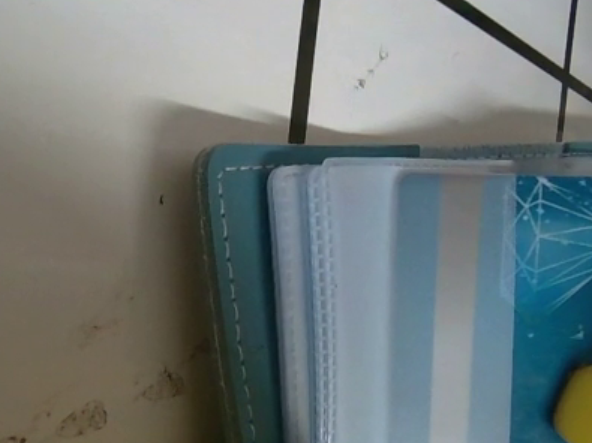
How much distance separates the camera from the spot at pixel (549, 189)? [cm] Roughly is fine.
Close to 12 cm.
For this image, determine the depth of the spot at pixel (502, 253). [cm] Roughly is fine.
Maybe 11 cm.
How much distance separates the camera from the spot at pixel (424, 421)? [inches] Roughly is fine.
That's 4 in.
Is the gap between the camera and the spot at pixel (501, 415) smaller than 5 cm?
no
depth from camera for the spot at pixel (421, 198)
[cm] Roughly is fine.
About 10 cm from the camera.
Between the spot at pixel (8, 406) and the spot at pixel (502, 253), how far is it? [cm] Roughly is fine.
It's about 9 cm.
